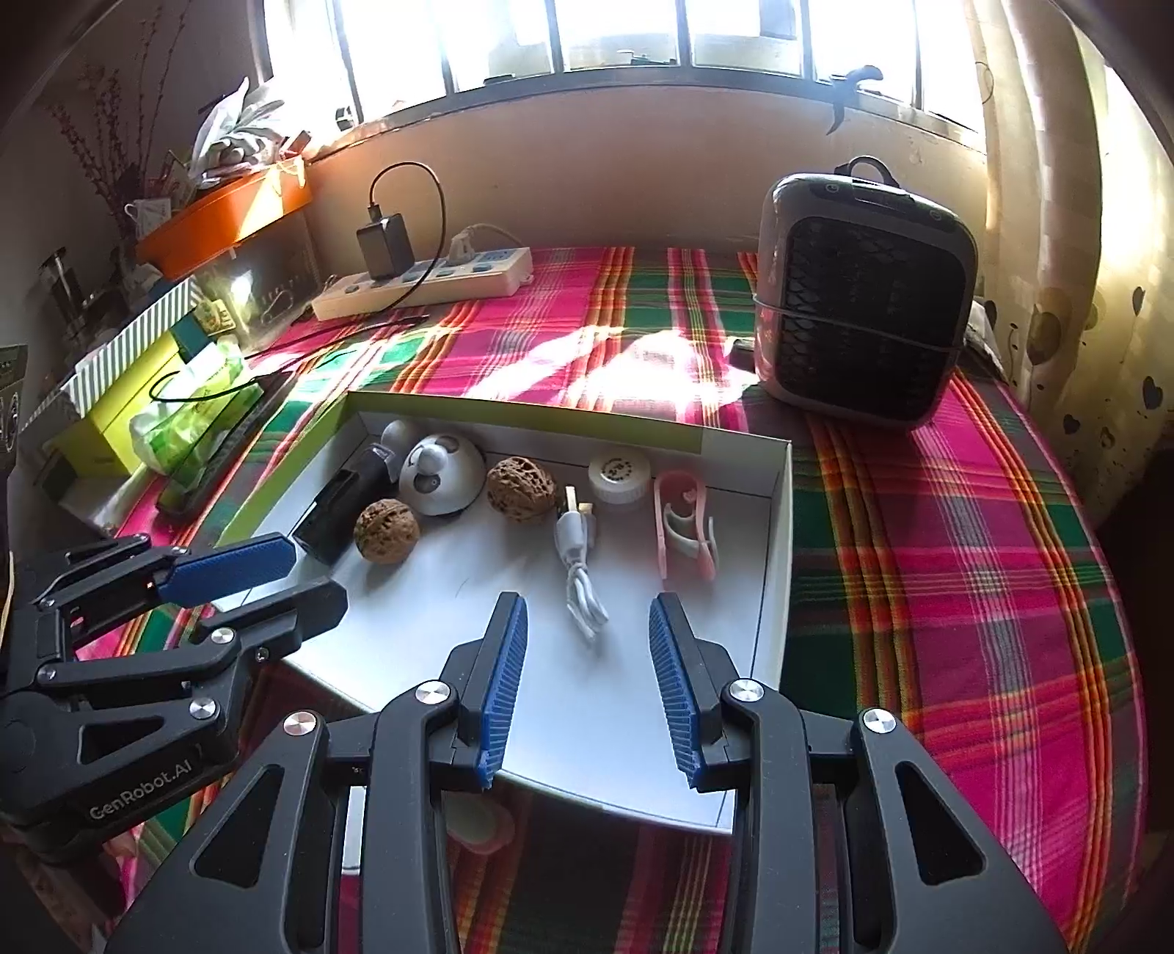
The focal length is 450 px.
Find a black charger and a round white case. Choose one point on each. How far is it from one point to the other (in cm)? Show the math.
Black charger: pixel (385, 247), depth ≈ 38.0 cm
Round white case: pixel (621, 478), depth ≈ 18.8 cm
Difference across the image ≈ 32.7 cm
Depth difference = 38.0 - 18.8 = 19.2 cm
Straight-line distance = sqrt(difference across the image^2 + depth difference^2) = sqrt(32.7^2 + 19.2^2) = 37.9 cm
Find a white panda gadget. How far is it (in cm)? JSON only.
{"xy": [441, 474], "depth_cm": 20.3}
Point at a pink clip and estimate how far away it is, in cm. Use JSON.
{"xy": [683, 525], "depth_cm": 17.6}
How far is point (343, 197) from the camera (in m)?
0.46
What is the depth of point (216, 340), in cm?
44.6
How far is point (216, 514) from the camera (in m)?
0.23
